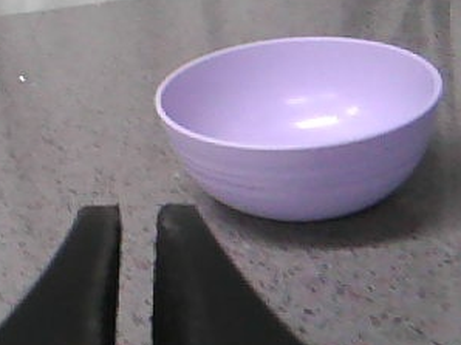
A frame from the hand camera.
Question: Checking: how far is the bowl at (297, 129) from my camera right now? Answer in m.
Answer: 0.414

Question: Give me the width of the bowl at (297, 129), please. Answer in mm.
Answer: 113

